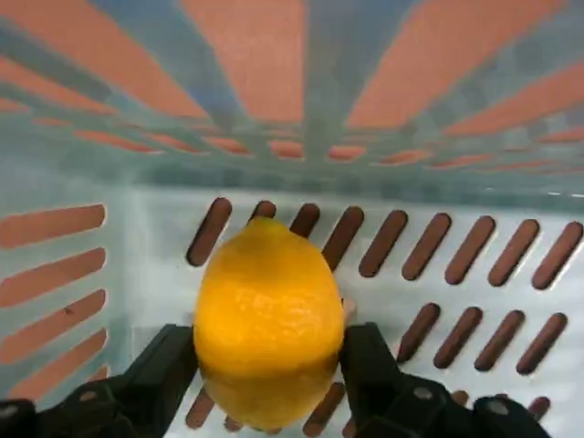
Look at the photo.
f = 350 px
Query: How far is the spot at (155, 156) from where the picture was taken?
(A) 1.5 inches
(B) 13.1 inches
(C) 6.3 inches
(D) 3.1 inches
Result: C
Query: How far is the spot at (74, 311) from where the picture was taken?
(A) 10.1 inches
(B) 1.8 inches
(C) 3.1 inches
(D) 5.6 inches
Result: D
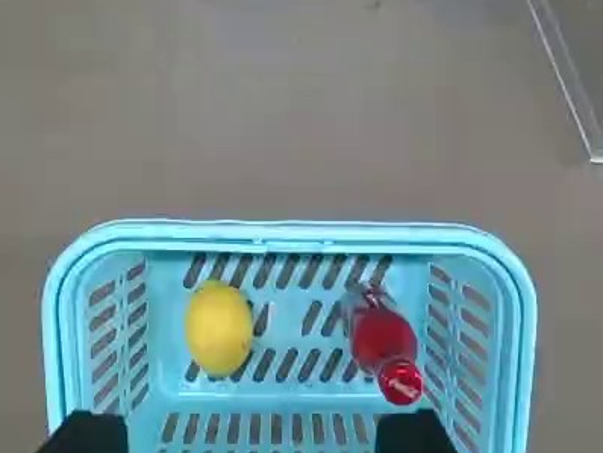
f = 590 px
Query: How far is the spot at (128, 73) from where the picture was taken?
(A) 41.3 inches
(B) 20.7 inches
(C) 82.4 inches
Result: B
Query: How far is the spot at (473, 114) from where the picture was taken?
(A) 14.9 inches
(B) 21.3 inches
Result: B
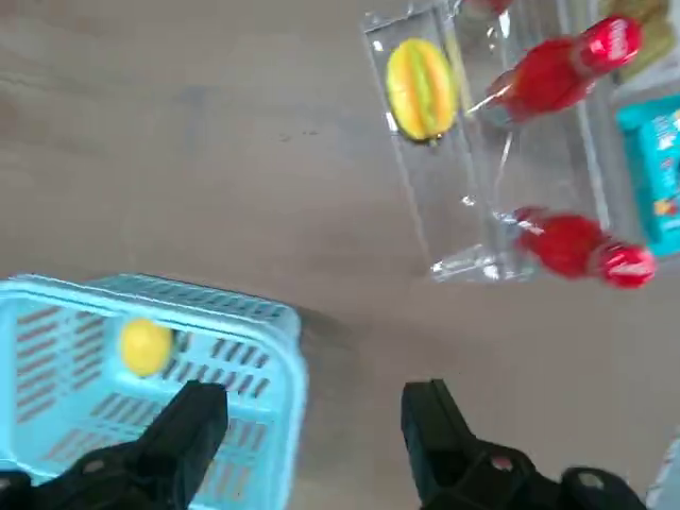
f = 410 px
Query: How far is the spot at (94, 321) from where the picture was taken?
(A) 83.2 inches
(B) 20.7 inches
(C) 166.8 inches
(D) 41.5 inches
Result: B
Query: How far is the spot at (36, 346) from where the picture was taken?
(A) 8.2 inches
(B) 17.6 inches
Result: B
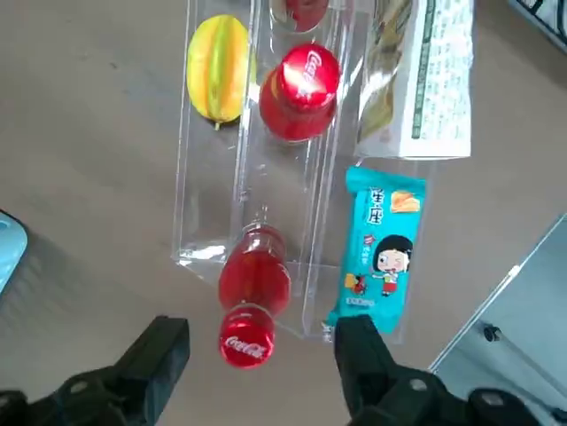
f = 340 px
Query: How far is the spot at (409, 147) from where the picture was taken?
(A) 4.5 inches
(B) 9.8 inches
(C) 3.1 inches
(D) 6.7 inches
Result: D
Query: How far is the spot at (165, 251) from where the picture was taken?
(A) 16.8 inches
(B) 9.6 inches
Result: A
